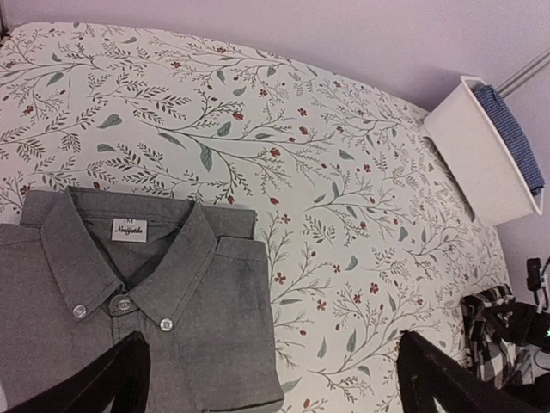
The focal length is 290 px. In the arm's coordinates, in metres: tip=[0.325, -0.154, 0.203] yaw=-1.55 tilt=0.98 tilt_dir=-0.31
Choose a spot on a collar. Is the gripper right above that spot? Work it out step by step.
Collar: pixel (87, 279)
Where the gripper would land: (187, 338)
Offset right in the picture ~ -0.095 m
Offset up in the picture ~ 0.039 m
Picture right, in the arm's axes = (cos(yaw), sin(yaw)) = (cos(-1.55), sin(-1.55)) = (0.021, -1.000)
Picture up, in the arm's axes = (-sin(yaw), cos(yaw)) = (1.000, 0.021)
Move = offset right * picture right + offset up * picture up = -0.095 * (0.021, -1.000) + 0.039 * (1.000, 0.021) = (0.037, 0.096) m
New position = tip + move = (0.325, -0.154) + (0.037, 0.096) = (0.362, -0.058) m
Length of the move = sqrt(0.037**2 + 0.096**2) = 0.103 m
Lined up (within 0.02 m)? 0.103 >= 0.02, so no
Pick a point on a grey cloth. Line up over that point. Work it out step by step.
Grey cloth: pixel (190, 287)
Where the gripper would land: (187, 338)
Offset right in the picture ~ -0.001 m
Offset up in the picture ~ 0.048 m
Picture right, in the arm's axes = (cos(yaw), sin(yaw)) = (cos(-1.55), sin(-1.55)) = (0.021, -1.000)
Picture up, in the arm's axes = (-sin(yaw), cos(yaw)) = (1.000, 0.021)
Move = offset right * picture right + offset up * picture up = -0.001 * (0.021, -1.000) + 0.048 * (1.000, 0.021) = (0.048, 0.002) m
New position = tip + move = (0.325, -0.154) + (0.048, 0.002) = (0.373, -0.152) m
Length of the move = sqrt(0.048**2 + 0.002**2) = 0.048 m
Lined up to begin with (within 0.02 m)? 0.048 >= 0.02, so no
